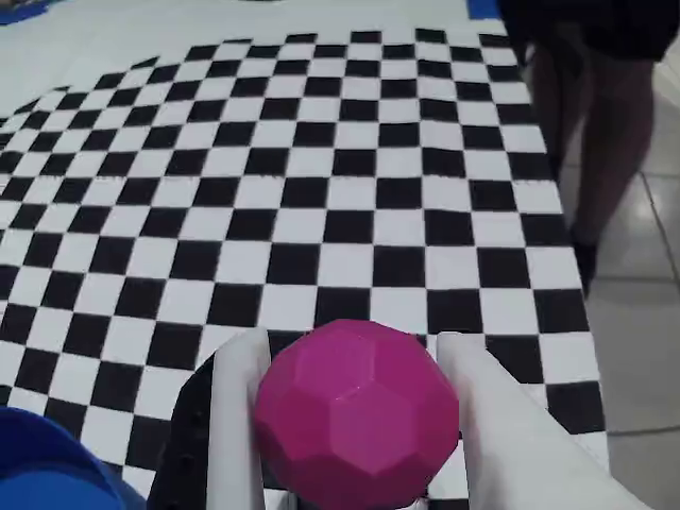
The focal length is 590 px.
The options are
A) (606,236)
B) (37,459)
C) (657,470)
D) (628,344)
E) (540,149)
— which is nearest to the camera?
(37,459)

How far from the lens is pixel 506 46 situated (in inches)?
13.18

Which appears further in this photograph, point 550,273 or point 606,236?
point 606,236

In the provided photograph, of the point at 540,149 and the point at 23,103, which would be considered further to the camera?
the point at 23,103

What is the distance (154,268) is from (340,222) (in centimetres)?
7.9

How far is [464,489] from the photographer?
164 millimetres

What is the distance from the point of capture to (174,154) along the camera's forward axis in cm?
26.5

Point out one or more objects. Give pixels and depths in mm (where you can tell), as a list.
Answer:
- tiled floor (638,351): 826 mm
- pink ball (356,414)
- box (48,468): 158 mm

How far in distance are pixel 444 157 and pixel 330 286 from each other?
0.087 meters

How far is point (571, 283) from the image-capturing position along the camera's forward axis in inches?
8.54

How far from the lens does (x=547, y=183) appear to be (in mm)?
253

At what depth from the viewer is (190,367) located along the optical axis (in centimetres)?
19.1

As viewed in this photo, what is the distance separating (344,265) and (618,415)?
67.3cm

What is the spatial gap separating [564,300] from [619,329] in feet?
2.357

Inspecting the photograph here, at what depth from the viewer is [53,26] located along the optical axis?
0.382m

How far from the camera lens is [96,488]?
0.514 ft

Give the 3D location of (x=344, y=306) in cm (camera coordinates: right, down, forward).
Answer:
(-1.4, 2.0, 20.9)

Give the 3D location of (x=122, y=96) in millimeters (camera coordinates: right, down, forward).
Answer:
(-153, -91, 300)
